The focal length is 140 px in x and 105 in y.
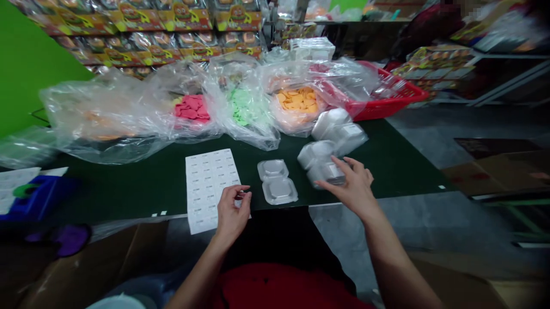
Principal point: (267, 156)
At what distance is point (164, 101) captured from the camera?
22.15 inches

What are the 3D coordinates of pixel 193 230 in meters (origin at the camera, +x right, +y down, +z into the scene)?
(-0.200, 0.266, 0.370)

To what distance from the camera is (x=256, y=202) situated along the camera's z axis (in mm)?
445

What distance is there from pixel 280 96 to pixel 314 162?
1.770ft

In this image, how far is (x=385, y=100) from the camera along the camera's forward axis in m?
0.490

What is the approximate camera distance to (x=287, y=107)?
2.085 ft

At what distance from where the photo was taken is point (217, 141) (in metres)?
0.568

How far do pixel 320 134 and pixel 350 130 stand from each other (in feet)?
0.439

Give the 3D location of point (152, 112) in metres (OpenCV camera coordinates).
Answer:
(-0.423, -0.215, 0.502)

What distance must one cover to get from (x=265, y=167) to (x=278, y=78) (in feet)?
1.485

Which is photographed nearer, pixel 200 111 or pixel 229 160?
pixel 229 160

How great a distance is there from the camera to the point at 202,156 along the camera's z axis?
0.505m

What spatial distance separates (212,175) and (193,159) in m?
0.120

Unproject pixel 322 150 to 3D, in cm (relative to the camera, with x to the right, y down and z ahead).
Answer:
(16.0, -2.2, 39.2)

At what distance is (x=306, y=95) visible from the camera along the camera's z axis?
2.237 feet

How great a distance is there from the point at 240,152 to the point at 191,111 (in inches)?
13.50

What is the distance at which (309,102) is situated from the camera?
67.0 centimetres

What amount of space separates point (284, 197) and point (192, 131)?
0.444m

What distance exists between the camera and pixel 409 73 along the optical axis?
1.393m
